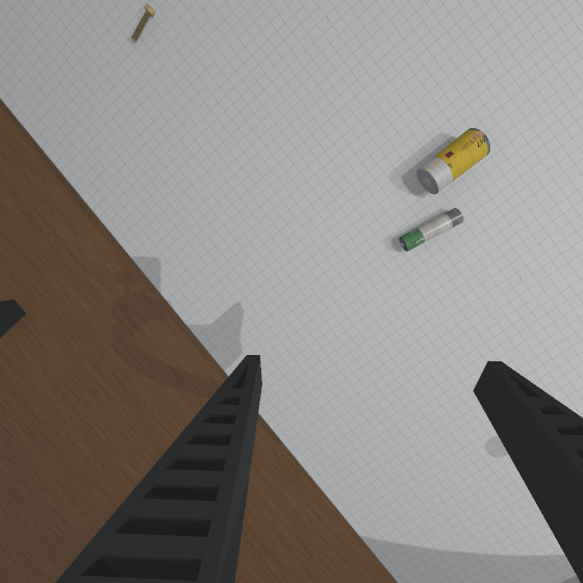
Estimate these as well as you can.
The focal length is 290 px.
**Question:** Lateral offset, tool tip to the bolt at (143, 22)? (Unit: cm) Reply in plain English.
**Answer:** The side offset from the fingertips to the bolt at (143, 22) works out to 20.4 centimeters left.

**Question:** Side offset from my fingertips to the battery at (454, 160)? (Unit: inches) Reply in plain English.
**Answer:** The side offset from the fingertips to the battery at (454, 160) works out to 5.0 inches right.

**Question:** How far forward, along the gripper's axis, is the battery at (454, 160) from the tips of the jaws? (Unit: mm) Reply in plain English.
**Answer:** The along-axis distance from the fingertips to the battery at (454, 160) works out to 246 millimeters.

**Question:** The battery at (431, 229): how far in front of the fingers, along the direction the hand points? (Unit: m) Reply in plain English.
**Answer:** The approach depth from the fingertips to the battery at (431, 229) is about 0.233 meters.

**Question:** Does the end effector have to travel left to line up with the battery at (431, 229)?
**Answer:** No

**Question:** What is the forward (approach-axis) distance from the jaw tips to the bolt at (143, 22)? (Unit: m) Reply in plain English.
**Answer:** Only counting the approach direction, the bolt at (143, 22) is forward of the fingertip plane by 0.354 meters.

